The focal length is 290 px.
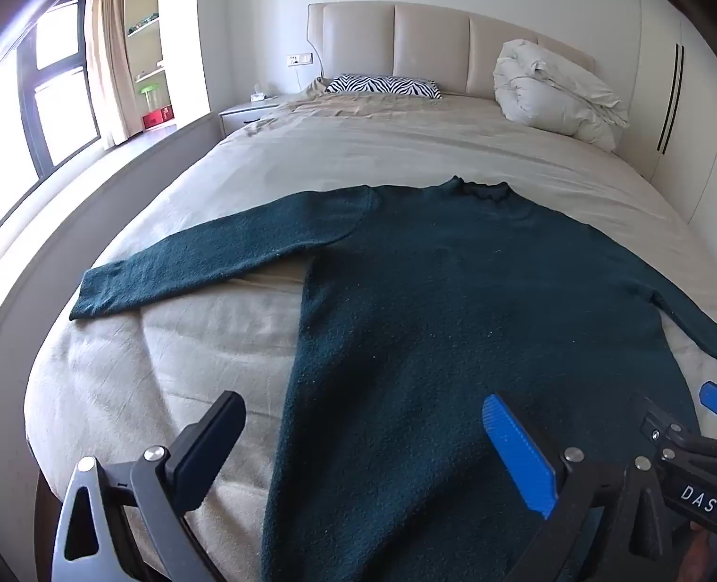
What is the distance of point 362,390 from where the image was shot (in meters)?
0.200

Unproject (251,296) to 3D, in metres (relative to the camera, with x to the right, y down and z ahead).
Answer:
(-0.105, 0.005, 0.270)

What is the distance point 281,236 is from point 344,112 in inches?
31.29

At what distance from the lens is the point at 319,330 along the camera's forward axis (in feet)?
0.771

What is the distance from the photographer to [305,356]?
0.218 meters

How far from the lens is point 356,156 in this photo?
0.530 m

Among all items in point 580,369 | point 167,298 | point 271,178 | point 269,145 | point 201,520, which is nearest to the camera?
point 201,520

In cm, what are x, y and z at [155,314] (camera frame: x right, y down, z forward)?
(-22.2, 2.2, 25.8)

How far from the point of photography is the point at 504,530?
12.0 centimetres

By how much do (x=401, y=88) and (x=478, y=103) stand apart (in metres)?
0.411

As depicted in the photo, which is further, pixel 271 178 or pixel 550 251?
pixel 271 178

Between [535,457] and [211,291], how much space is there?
301mm

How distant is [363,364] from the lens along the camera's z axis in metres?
0.214

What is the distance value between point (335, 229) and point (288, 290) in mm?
98

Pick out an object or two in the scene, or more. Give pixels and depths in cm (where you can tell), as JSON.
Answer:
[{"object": "dark teal sweater", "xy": [432, 313], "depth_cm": 25.0}, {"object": "bed", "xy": [314, 143], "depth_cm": 60.4}, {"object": "bundled white duvet", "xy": [555, 90]}, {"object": "zebra pillow", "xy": [384, 85], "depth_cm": 123.0}]

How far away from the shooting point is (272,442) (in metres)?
0.175

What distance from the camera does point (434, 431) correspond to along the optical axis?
0.177 m

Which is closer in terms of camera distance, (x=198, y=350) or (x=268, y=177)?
(x=198, y=350)
